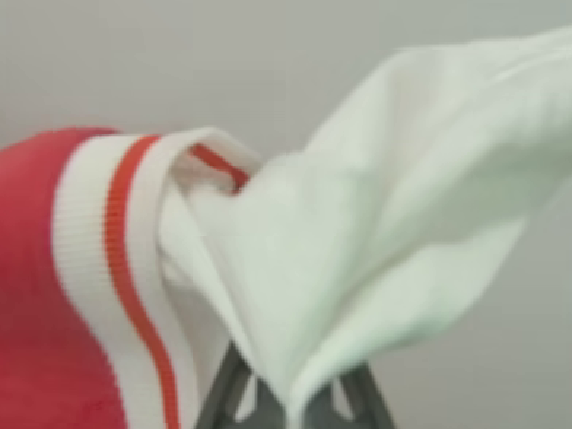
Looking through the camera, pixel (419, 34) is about 25.5 cm away.
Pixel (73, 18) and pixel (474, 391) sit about 23.9 cm from each other.
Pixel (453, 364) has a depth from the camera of 33.0 cm.
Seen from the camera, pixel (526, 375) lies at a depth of 32.4 cm.
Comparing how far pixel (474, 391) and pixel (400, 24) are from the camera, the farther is pixel (474, 391).
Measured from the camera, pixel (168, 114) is 29.1 cm away.
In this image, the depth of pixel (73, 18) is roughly 27.8 cm.
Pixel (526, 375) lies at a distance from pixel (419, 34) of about 16.6 cm.
